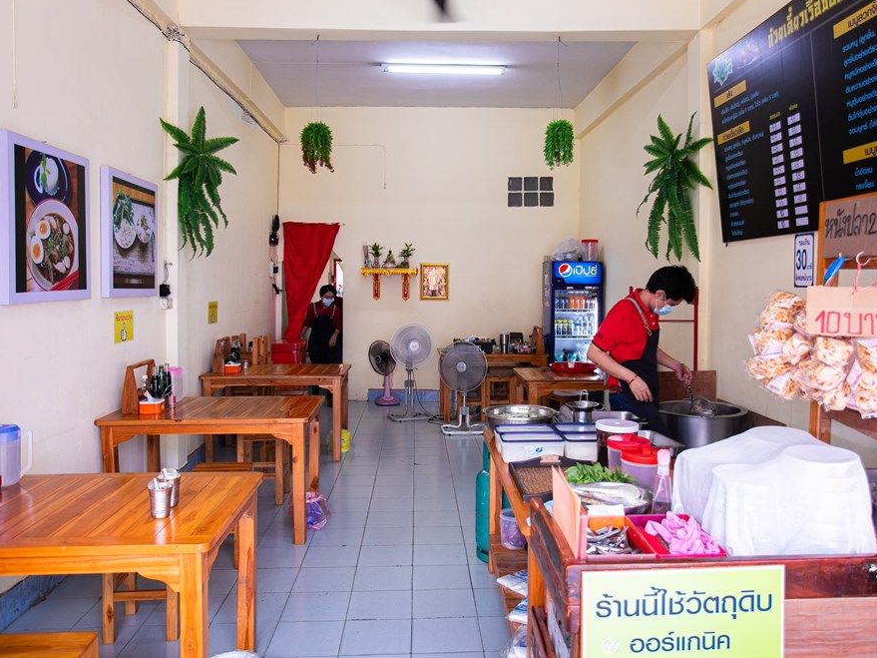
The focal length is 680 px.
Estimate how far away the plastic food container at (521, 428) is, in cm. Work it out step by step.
Opposite edges: (494, 429), (553, 429)
Actual size: about 29.4 cm
Size in pixels = 553 - 494 = 59 px
Depth = focal length * actual size / size in pixels = 680 * 29.4 / 59 = 338.8 cm
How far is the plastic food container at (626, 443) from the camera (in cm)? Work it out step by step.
Opposite edges: (606, 444), (650, 444)
Actual size: about 18.5 cm
Size in pixels = 650 - 606 = 44 px
Depth = focal length * actual size / size in pixels = 680 * 18.5 / 44 = 285.9 cm
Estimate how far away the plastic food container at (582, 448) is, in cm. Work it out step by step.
Opposite edges: (563, 446), (597, 446)
Actual size: about 15.7 cm
Size in pixels = 597 - 563 = 34 px
Depth = focal length * actual size / size in pixels = 680 * 15.7 / 34 = 314.0 cm
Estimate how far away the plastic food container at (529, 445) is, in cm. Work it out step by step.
Opposite edges: (497, 446), (564, 445)
Actual size: about 31.1 cm
Size in pixels = sqrt((564 - 497)^2 + (446 - 445)^2) = 67 px
Depth = focal length * actual size / size in pixels = 680 * 31.1 / 67 = 315.6 cm
